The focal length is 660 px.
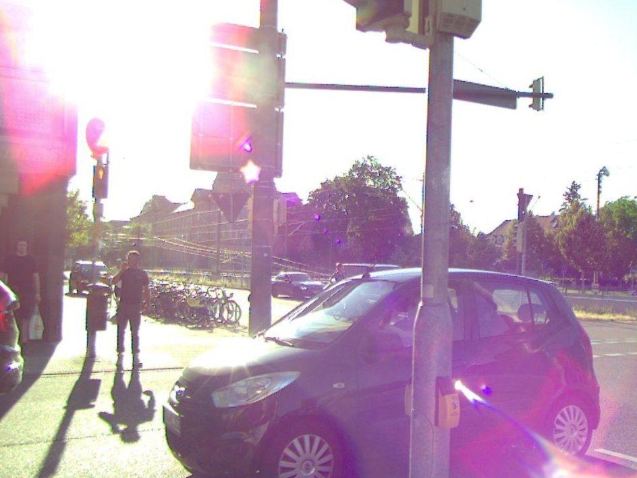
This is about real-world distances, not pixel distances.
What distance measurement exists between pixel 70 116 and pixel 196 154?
9.09 ft

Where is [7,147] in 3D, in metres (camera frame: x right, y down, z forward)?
(-5.47, -1.54, 12.21)

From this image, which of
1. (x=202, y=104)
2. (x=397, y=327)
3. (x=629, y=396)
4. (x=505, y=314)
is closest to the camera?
(x=397, y=327)

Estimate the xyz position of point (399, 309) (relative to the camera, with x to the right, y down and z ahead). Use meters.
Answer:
(0.31, 0.26, 2.51)

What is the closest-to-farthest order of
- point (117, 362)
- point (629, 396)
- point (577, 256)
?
point (629, 396) < point (117, 362) < point (577, 256)

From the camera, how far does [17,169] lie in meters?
13.2

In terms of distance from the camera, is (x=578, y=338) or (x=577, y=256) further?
(x=577, y=256)

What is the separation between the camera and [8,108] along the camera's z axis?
459 inches

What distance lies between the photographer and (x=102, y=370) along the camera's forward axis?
9.91 m

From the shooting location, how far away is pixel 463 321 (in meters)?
5.27

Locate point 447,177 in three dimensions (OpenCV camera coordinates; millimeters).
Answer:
(518, -235, 2639)

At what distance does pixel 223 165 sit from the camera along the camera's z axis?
49.4 feet

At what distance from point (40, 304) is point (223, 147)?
9.12 metres

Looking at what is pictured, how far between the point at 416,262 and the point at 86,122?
31.1 feet

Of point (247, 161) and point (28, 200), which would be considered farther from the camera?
point (247, 161)

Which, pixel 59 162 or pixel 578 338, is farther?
pixel 59 162

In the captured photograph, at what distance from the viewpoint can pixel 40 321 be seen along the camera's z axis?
6.38 m

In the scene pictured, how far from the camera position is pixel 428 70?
2599 millimetres

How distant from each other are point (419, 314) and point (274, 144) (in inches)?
525

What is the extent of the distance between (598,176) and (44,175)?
61.7 metres

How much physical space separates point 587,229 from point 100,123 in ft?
178

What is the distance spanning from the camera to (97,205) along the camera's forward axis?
37.9 ft

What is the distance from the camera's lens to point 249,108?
15.5m
